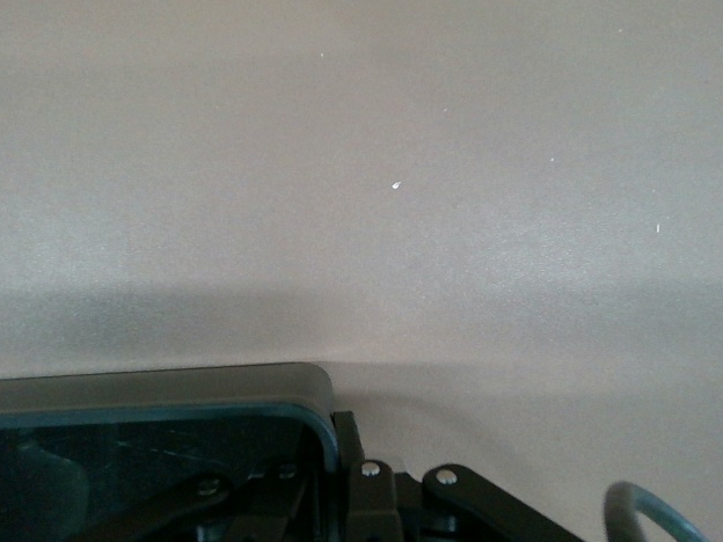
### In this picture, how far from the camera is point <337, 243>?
Around 0.226 meters.

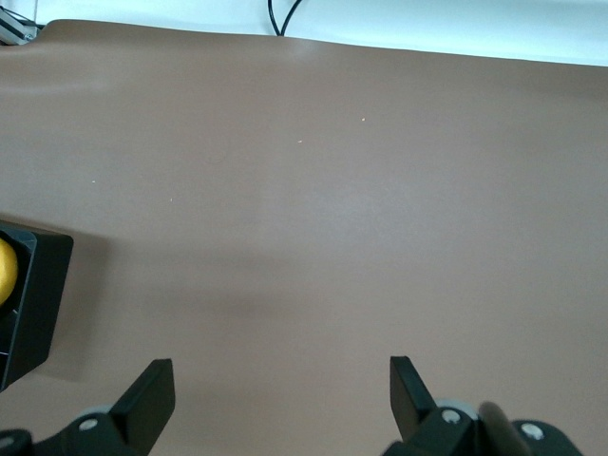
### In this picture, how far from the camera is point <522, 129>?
Around 0.620 meters.

